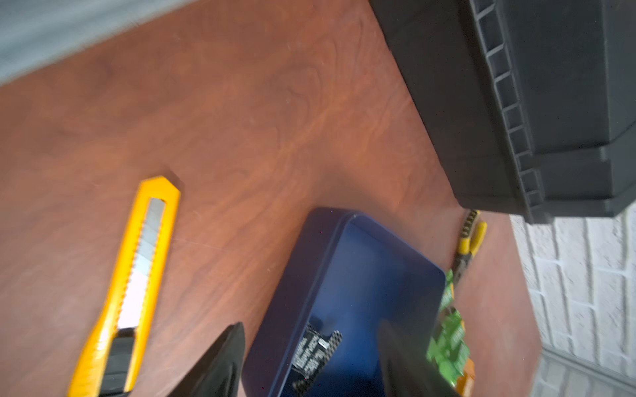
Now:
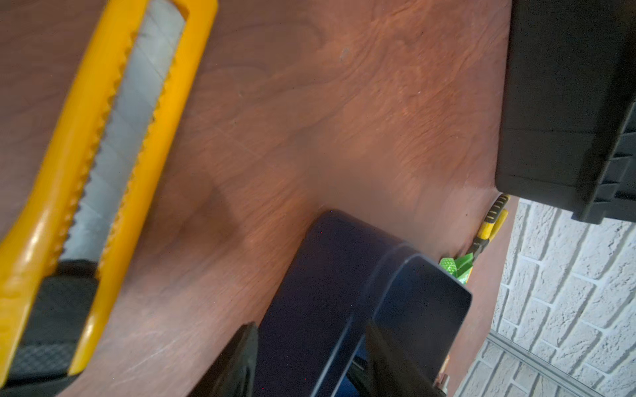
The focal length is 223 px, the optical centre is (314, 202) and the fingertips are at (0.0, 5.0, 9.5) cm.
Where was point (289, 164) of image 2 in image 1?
[241, 247]
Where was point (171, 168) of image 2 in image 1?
[168, 270]
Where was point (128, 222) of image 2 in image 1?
[148, 304]
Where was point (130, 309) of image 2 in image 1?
[154, 354]
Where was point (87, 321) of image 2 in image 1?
[131, 360]
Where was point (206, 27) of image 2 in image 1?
[175, 202]
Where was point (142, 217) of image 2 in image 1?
[155, 300]
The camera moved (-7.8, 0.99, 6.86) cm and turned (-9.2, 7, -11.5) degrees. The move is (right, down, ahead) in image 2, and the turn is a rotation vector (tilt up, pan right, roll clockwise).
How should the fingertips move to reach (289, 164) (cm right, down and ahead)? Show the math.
Match in image 1: (241, 247)
Lens distortion: small
With the camera's turn undone = (241, 247) rotated by (9.2, -7, 11.5) degrees = (207, 193)
Disparity in x = 207 - 289 = -82 px
Pixels from centre = 207 - 314 = -107 px
Depth = (focal length × move right - pixels from centre × move ahead) / disparity = (223 × (-7.8) - (-107) × 6.86) / (-82) = (-1739.4 - (-734.02)) / (-82) = -1005.38 / (-82) = 12.3 cm
Right of the camera ≈ -1.4 cm
Down from the camera ≈ -1.9 cm
Offset = (right, down, depth) - fingertips = (-1.4, -1.9, 12.3) - (0.0, 5.0, 9.5) = (-1.4, -6.9, 2.8) cm
Is that point where the fingertips would close? no
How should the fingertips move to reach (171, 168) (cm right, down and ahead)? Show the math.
Match in image 1: (168, 270)
Lens distortion: small
With the camera's turn undone = (168, 270) rotated by (9.2, -7, 11.5) degrees = (122, 202)
Disparity in x = 122 - 171 = -49 px
Pixels from centre = 122 - 314 = -192 px
Depth = (focal length × move right - pixels from centre × move ahead) / disparity = (223 × (-7.8) - (-192) × 6.86) / (-49) = (-1739.4 - (-1317.12)) / (-49) = -422.28 / (-49) = 8.6 cm
Right of the camera = (x - centre x) × depth / focal length = (171 - 314) × 8.6 / 223 = -5.5 cm
Down from the camera = (y - centre y) × depth / focal length = (168 - 202) × 8.6 / 223 = -1.3 cm
Offset = (right, down, depth) - fingertips = (-5.5, -1.3, 8.6) - (0.0, 5.0, 9.5) = (-5.5, -6.3, -0.9) cm
Is that point where the fingertips would close? no
